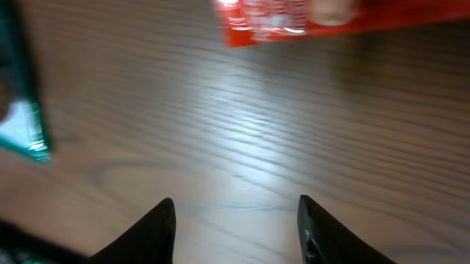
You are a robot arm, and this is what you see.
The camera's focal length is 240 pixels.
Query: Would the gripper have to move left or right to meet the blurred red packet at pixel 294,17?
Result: Easy: right.
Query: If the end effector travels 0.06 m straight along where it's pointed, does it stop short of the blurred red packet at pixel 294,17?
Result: no
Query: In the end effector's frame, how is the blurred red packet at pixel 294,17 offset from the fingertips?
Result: It's 0.027 m to the right, 0.073 m up and 0.043 m forward.
